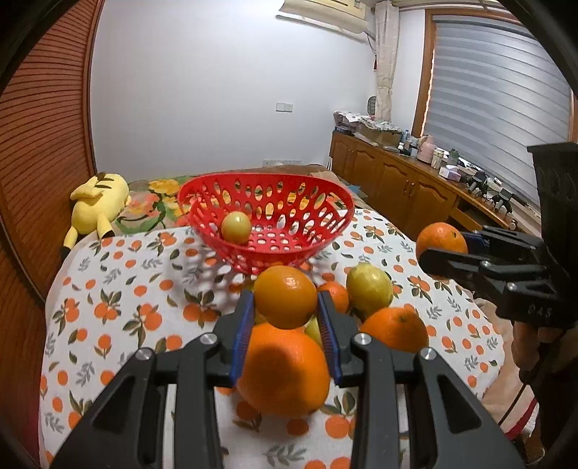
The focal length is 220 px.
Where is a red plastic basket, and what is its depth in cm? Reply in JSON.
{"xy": [296, 219], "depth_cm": 40.1}
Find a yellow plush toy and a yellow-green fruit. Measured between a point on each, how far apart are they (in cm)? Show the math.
Yellow plush toy: pixel (99, 201), depth ≈ 65.1 cm
Yellow-green fruit: pixel (235, 227), depth ≈ 34.2 cm
Difference across the image ≈ 69.7 cm
Depth difference = 65.1 − 34.2 = 30.9 cm
Total distance = √(difference across the image² + depth difference²) = √(69.7² + 30.9²) = 76.2 cm
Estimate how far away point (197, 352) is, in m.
0.069
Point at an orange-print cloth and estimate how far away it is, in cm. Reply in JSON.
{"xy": [155, 290], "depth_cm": 26.2}
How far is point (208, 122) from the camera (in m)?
1.745
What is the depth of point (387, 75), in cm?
158.7
